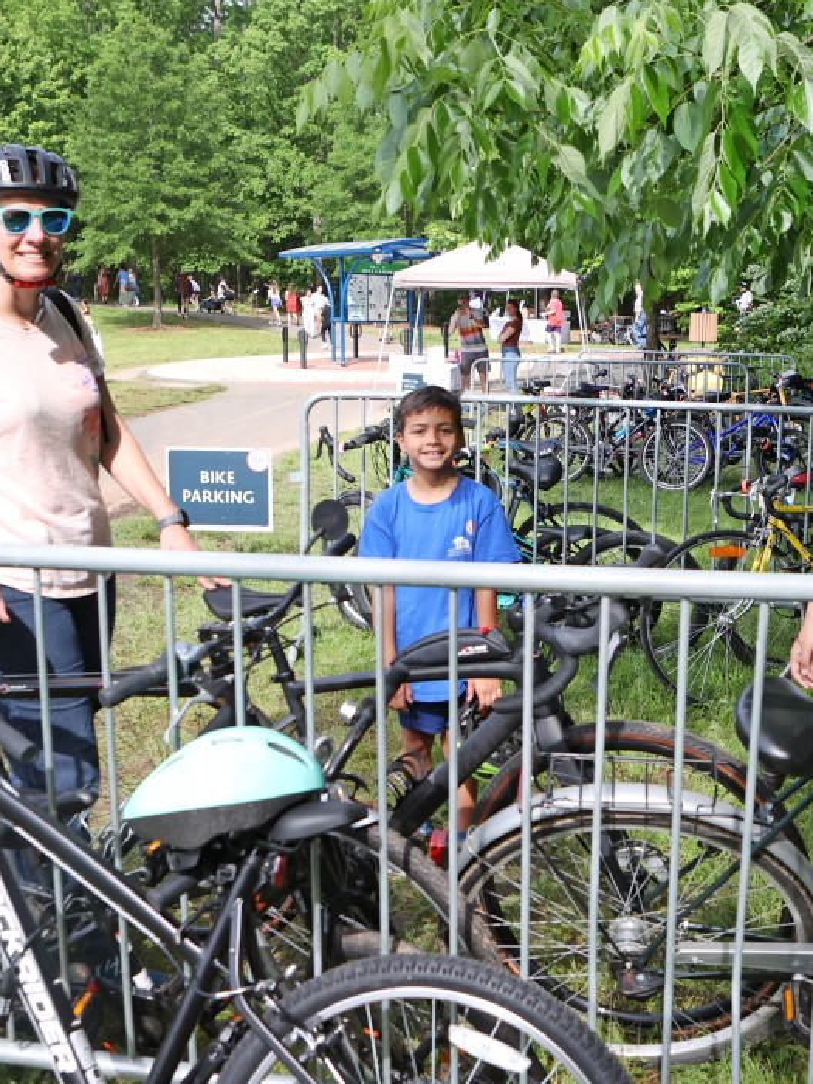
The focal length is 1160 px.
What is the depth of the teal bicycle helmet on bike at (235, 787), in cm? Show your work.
Opposite edges: (138, 837), (297, 741)
Physical span ≈ 31.5 cm
Apparent span = √((297 − 138)² + (837 − 741)²) = 186 px
Distance = focal length × physical span ÷ apparent span = 1160 × 31.5 ÷ 186 = 196.5 cm
